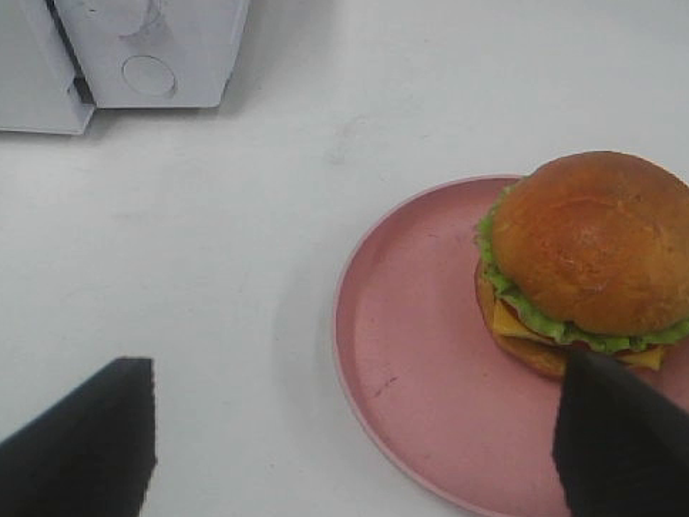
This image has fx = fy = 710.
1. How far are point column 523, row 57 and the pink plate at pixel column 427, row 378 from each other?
308 mm
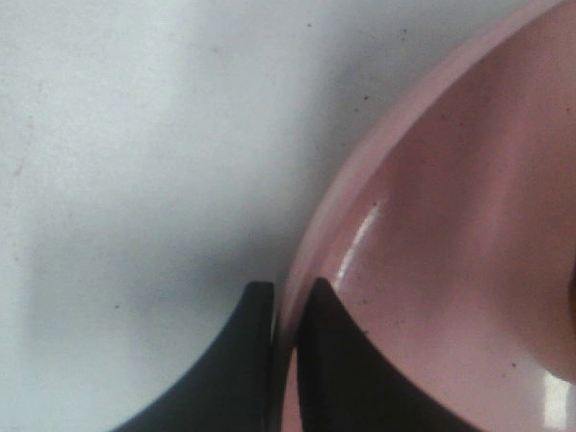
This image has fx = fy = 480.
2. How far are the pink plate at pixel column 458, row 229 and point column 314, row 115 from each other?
47 mm
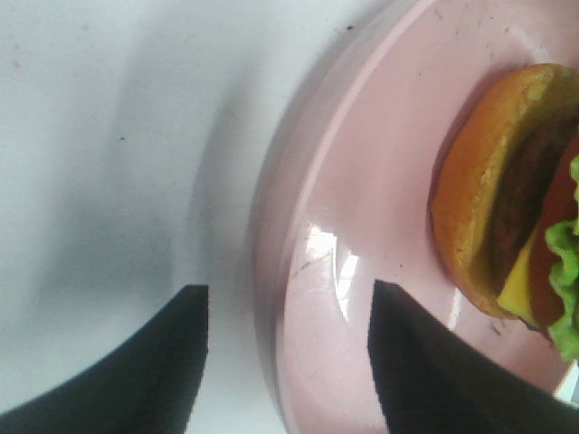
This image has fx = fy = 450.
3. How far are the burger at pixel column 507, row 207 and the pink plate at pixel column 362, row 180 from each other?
50 mm
